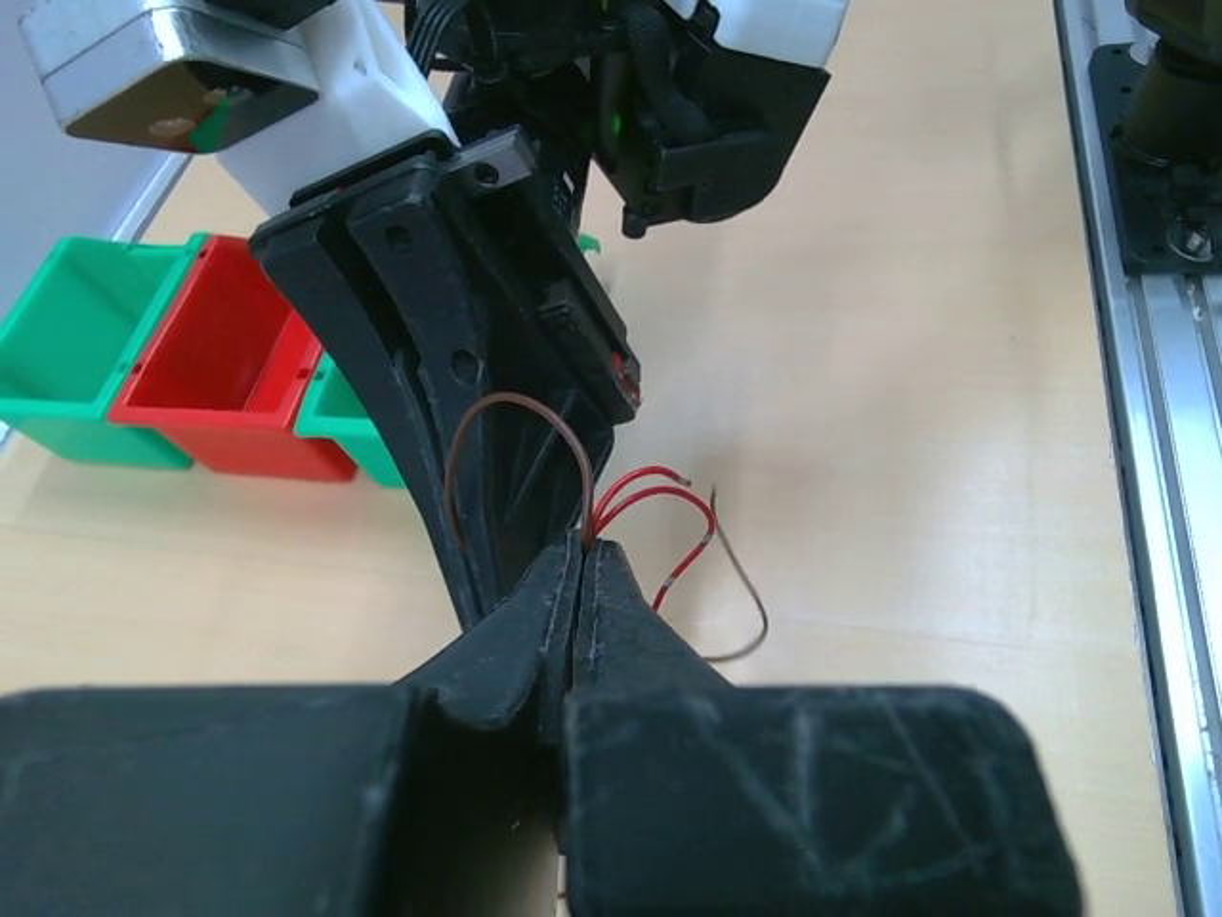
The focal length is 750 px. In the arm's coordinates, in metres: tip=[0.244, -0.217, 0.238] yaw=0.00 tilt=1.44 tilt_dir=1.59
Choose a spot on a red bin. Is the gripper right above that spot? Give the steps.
Red bin: at (218, 381)
Going straight down, the gripper lands at: (709, 758)
Gap right in the picture ≈ -0.290 m
Gap up in the picture ≈ 0.231 m
Picture right, in the arm's axes = (cos(yaw), sin(yaw)) = (cos(0.00), sin(0.00)) = (1.000, 0.000)
Picture up, in the arm's axes = (-sin(yaw), cos(yaw)) = (0.000, 1.000)
Move = gap right × picture right + gap up × picture up = -0.290 × (1.000, 0.000) + 0.231 × (0.000, 1.000) = (-0.290, 0.231) m
Target = tip + move = (0.244, -0.217) + (-0.290, 0.231) = (-0.046, 0.014) m
Distance to move = √((-0.290)² + 0.231²) = 0.371 m
Lined up (within 0.02 m)? 0.371 ≥ 0.02, so no
